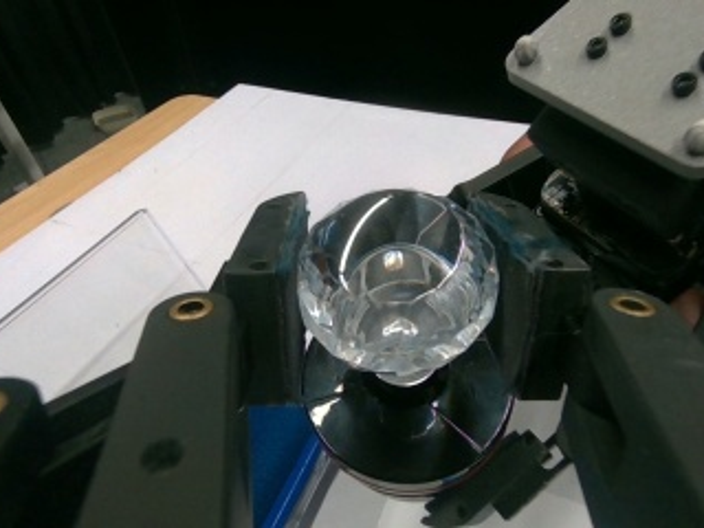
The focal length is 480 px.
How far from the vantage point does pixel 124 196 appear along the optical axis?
1.362 ft

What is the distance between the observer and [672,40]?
0.315ft

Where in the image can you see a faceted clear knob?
(397,282)

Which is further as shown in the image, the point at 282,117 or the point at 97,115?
the point at 97,115

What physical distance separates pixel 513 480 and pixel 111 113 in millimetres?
2408

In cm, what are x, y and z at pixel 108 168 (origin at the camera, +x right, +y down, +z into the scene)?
(-24.1, -9.5, 47.9)

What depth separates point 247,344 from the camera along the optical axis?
8.3 centimetres

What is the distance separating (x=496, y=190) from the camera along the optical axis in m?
0.17

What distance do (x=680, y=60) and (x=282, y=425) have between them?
0.683 ft

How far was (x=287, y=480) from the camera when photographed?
0.21 meters

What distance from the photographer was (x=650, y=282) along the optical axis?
134 millimetres

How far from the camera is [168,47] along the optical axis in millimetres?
1215

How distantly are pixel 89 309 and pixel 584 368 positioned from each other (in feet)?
0.69

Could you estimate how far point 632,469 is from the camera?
0.06 metres

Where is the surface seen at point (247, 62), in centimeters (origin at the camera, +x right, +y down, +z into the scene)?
(-22.7, -43.8, 104.3)

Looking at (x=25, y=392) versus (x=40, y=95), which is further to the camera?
(x=40, y=95)

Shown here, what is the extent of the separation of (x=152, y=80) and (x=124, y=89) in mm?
1021

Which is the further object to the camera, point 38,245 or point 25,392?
point 38,245
